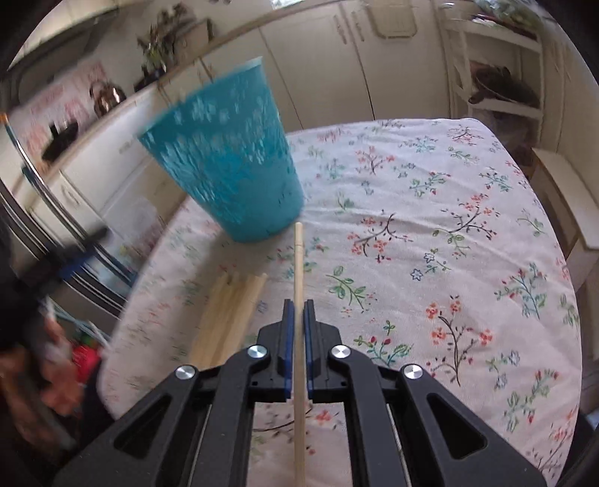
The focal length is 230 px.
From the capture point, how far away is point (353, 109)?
91.1 centimetres

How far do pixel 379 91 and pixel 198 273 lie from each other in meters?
1.02

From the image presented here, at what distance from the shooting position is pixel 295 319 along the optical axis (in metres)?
0.12

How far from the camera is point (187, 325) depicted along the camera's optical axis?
0.20 m

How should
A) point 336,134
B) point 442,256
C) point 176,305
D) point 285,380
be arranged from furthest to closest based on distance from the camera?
point 336,134, point 176,305, point 442,256, point 285,380

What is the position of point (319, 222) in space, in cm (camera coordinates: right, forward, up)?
(1.9, 22.7, 2.9)

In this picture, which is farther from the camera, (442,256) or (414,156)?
(414,156)

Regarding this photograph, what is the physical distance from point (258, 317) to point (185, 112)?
16.7 centimetres

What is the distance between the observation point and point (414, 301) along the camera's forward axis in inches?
5.80

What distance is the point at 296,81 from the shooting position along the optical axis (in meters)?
0.85

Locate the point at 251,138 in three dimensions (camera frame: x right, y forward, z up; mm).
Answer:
(-37, 160, 87)

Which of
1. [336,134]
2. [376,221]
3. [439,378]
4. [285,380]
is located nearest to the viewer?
[285,380]

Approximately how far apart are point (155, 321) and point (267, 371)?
0.714 feet

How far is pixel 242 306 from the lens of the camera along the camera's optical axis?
19.7 cm

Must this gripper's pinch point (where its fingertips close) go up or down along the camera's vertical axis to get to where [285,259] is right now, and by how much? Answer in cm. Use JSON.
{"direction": "up", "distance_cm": 2.9}

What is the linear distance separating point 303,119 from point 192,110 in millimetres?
1084

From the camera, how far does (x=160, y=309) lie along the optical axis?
0.23 metres

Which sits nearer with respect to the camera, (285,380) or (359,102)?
(285,380)

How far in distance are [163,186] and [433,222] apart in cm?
137.8

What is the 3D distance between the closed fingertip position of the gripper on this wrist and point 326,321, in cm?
4.2

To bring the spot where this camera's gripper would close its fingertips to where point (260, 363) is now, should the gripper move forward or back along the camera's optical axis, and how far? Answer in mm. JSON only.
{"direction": "back", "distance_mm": 56}

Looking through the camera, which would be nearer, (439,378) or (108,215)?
(439,378)

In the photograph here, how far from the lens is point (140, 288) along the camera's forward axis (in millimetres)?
266

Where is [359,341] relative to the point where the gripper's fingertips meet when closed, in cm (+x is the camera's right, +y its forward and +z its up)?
(4.0, 1.6, -2.6)

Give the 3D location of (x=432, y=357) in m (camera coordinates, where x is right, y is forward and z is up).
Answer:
(0.085, 0.118, -0.068)

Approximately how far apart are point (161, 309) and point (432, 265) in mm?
280

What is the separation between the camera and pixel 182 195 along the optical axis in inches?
50.81
